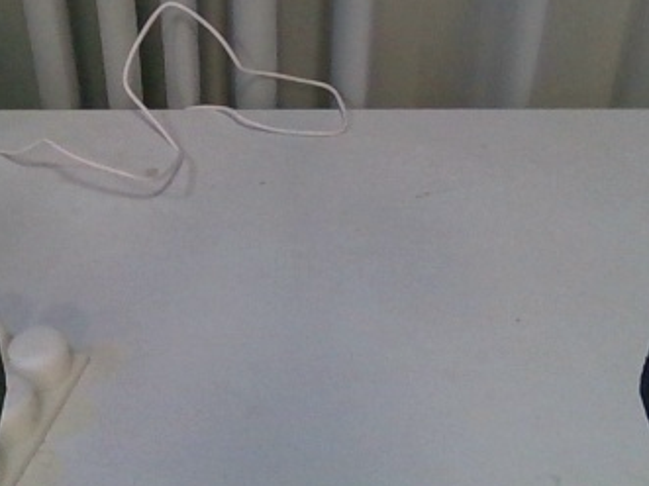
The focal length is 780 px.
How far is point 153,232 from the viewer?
1.514 feet

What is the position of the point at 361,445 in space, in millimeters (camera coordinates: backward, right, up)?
(-345, 15, -86)

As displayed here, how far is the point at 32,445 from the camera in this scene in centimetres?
32.8

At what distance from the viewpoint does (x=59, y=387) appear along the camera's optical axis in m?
0.352

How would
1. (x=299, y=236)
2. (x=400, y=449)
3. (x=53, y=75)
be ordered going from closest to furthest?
(x=400, y=449) < (x=299, y=236) < (x=53, y=75)

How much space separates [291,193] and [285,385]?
16.3 cm

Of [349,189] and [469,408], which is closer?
[469,408]

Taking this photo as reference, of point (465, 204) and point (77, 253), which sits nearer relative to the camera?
point (77, 253)

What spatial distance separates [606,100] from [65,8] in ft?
1.444

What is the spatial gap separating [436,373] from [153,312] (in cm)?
14.5

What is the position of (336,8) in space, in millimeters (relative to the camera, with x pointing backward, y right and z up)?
(-584, 9, 178)

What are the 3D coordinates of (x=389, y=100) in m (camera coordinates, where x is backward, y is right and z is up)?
(-0.638, 0.052, 0.116)

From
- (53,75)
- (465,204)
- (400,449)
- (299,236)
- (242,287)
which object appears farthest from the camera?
(53,75)

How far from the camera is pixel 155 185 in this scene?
1.642 ft

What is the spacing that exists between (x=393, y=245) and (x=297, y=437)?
0.488ft

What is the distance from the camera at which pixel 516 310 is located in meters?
0.419

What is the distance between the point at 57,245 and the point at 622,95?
1.525 ft

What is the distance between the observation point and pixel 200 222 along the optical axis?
18.53 inches

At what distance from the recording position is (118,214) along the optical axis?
0.473 metres

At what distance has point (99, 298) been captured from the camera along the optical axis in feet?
1.347

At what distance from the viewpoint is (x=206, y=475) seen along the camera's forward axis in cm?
32.8

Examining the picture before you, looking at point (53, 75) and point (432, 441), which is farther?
point (53, 75)

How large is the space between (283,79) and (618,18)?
26.2 centimetres
